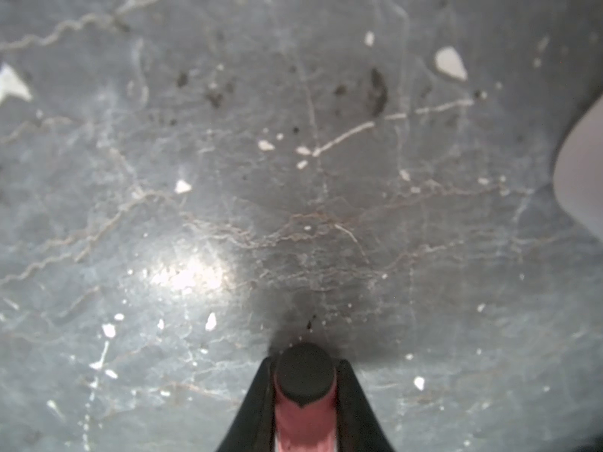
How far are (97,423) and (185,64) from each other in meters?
0.137

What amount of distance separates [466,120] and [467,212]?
0.025m

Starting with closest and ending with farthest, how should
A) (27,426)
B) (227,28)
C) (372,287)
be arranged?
1. (227,28)
2. (372,287)
3. (27,426)

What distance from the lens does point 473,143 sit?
68 millimetres

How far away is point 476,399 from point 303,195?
110 millimetres

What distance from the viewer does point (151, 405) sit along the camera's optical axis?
10.5 cm

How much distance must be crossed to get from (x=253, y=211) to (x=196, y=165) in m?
0.019

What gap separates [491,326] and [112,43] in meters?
0.140

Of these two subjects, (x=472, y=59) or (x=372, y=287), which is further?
(x=372, y=287)

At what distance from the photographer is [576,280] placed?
83 mm

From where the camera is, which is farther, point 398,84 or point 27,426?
point 27,426

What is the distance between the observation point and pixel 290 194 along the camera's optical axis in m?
0.074

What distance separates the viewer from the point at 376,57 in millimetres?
61

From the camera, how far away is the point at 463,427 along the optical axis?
0.110 m

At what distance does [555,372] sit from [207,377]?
0.139 meters

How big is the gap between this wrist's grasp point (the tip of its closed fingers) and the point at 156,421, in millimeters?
70

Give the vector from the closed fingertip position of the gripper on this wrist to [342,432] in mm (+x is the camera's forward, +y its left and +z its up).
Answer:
(-25, -10, -3)

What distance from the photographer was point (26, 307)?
0.089 m

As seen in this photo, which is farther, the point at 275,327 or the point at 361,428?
the point at 275,327

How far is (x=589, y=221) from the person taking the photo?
67 millimetres

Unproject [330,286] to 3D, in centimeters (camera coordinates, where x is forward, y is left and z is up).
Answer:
(8.5, -1.0, -1.9)

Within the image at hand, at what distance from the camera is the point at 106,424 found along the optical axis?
110 mm

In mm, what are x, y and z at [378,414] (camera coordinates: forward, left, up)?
(107, -33, -76)

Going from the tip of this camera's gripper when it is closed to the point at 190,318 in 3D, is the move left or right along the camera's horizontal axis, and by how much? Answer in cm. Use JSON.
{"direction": "left", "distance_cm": 4.0}

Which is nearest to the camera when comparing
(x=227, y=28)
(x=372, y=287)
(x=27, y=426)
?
(x=227, y=28)

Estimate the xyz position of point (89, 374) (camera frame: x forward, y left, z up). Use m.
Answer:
(0.100, 0.082, -0.054)

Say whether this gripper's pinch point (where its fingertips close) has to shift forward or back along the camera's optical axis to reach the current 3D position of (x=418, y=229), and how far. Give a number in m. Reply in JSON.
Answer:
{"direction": "back", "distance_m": 0.017}
